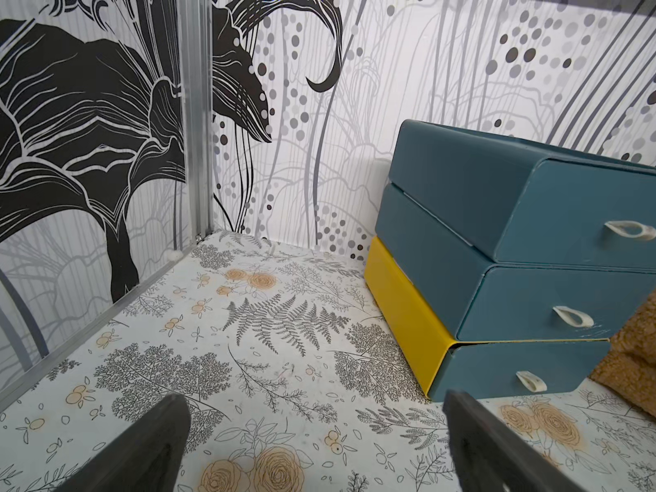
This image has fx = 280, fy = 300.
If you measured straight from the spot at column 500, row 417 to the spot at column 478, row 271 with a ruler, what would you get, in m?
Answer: 0.160 m
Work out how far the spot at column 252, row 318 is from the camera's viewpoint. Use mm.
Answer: 325 mm
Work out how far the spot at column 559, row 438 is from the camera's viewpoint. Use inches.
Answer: 11.0 in
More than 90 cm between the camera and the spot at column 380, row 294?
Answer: Nope
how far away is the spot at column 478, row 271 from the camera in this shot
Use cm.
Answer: 22.8 cm
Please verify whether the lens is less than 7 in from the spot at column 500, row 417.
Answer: Nope
